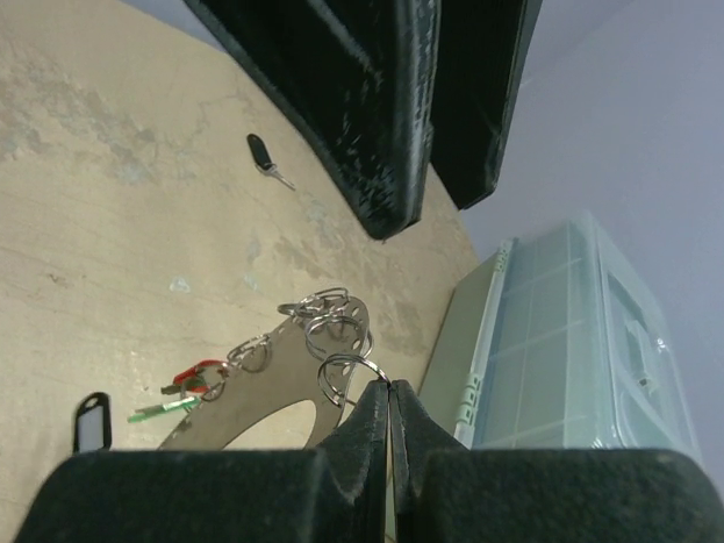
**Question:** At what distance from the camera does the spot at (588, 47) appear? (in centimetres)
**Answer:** 78.9

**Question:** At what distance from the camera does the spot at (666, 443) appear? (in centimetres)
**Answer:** 38.9

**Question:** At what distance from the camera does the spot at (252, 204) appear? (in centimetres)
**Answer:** 52.8

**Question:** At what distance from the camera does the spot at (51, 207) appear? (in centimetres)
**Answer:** 38.1

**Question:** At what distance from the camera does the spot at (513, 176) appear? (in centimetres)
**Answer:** 85.3

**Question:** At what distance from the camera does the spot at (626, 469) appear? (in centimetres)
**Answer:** 3.2

